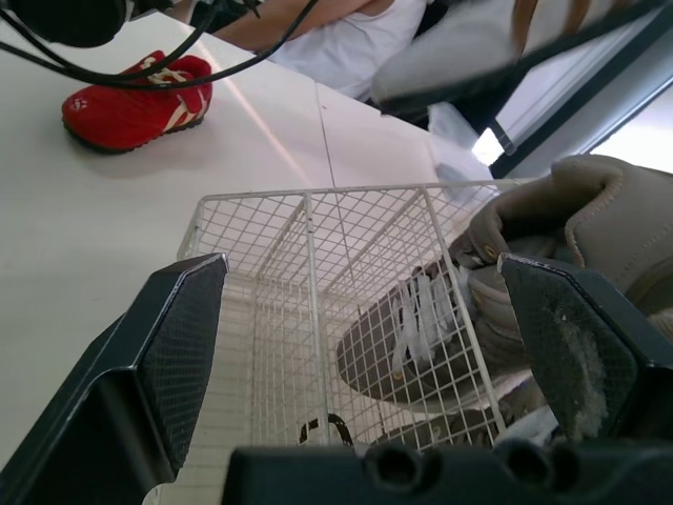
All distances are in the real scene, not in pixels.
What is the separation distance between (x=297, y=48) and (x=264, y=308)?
2.309 ft

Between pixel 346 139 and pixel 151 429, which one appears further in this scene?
pixel 346 139

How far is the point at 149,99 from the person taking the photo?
394 mm

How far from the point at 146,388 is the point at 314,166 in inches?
19.61

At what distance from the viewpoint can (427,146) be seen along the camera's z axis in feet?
2.49

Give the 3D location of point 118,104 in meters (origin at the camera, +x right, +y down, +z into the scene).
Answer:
(-0.201, -0.134, 0.377)

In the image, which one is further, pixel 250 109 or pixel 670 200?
pixel 250 109

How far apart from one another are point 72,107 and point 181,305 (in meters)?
0.38

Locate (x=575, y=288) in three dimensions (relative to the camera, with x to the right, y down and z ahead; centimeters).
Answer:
(4.3, 0.7, 7.2)

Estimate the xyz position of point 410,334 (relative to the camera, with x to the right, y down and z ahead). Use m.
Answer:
(0.049, 0.055, 0.270)

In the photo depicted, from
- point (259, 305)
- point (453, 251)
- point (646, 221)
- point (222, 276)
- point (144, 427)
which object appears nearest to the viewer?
point (144, 427)

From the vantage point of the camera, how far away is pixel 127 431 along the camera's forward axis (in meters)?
0.06

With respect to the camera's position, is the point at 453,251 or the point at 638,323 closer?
the point at 638,323

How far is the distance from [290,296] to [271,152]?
0.21 metres

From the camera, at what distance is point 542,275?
0.272 ft

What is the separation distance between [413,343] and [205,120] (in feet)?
1.20

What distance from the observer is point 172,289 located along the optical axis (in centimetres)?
7.2

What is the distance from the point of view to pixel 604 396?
0.07 metres

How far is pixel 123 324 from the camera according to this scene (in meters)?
0.06

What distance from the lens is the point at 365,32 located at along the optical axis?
88.0 centimetres

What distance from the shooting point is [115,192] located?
36.8 centimetres

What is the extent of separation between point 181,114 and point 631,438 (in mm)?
443

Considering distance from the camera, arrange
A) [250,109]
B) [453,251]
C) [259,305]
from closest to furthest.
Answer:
1. [453,251]
2. [259,305]
3. [250,109]
